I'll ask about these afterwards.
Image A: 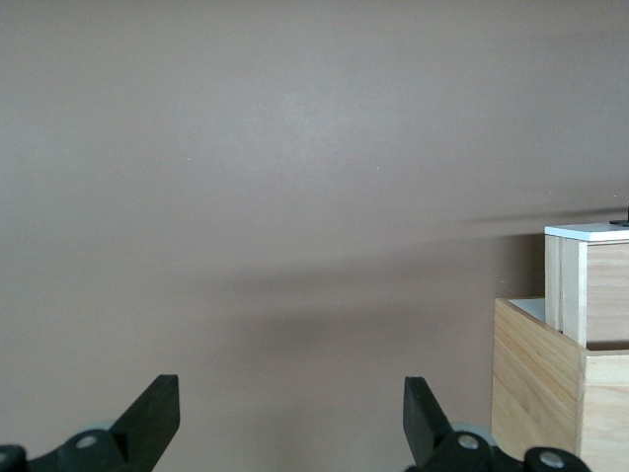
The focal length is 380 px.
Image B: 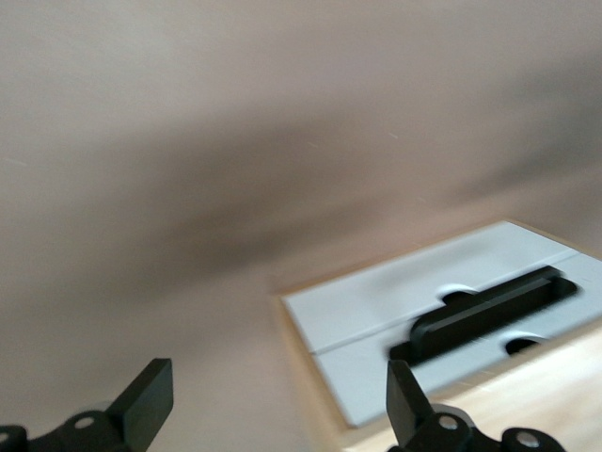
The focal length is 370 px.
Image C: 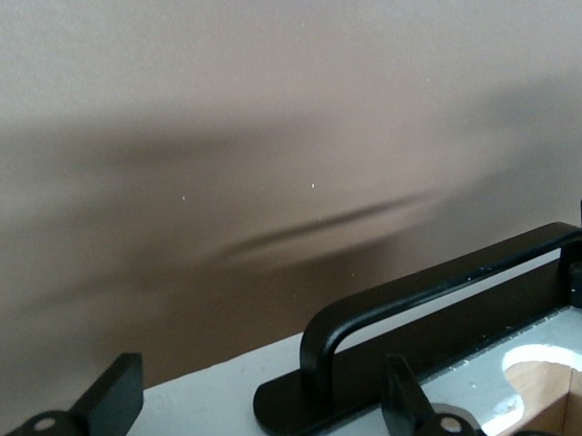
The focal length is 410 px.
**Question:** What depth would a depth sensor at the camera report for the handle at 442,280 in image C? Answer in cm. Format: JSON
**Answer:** {"result_cm": 17.0}

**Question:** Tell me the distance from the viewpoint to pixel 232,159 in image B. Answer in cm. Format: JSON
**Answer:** {"result_cm": 35.8}

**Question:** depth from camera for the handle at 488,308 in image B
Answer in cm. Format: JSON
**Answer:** {"result_cm": 32.3}

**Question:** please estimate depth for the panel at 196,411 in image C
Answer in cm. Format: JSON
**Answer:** {"result_cm": 15.6}

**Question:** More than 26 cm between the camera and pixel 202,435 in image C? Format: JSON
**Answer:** {"result": false}

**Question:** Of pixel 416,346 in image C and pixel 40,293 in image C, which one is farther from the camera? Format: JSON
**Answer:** {"result": "pixel 40,293 in image C"}

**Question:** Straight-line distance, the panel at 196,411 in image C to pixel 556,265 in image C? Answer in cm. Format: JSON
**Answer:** {"result_cm": 19.5}

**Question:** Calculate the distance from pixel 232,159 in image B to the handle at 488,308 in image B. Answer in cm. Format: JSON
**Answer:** {"result_cm": 27.5}

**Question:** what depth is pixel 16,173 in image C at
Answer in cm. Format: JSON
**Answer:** {"result_cm": 21.5}

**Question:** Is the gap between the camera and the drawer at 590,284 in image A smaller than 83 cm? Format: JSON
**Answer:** {"result": true}

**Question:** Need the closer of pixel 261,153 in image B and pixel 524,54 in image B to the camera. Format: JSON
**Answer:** {"result": "pixel 261,153 in image B"}

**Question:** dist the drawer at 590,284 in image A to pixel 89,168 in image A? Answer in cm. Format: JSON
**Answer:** {"result_cm": 66.3}

